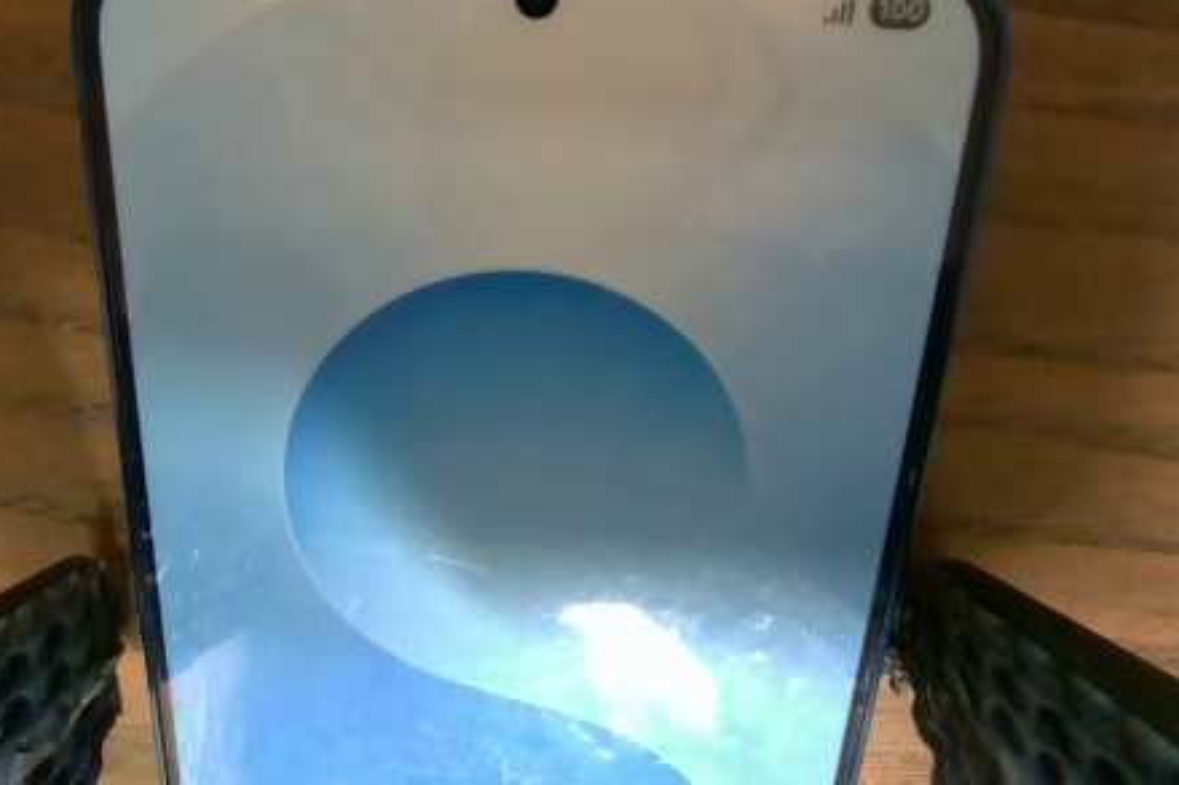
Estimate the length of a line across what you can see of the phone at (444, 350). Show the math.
Actual span ≈ 7.6 cm
Edges: (111, 350), (947, 350)
Span in the image = 947 - 111 = 836 px
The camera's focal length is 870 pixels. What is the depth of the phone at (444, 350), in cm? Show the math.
Depth = focal length · actual span / span in the image = 870 · 7.6 / 836 = 7.9 cm
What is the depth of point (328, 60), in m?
0.070
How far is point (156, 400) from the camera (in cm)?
8.1
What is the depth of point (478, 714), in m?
0.091
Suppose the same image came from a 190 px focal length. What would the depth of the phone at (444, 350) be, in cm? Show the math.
Depth = focal length · actual span / span in the image = 190 · 7.6 / 836 = 1.7 cm
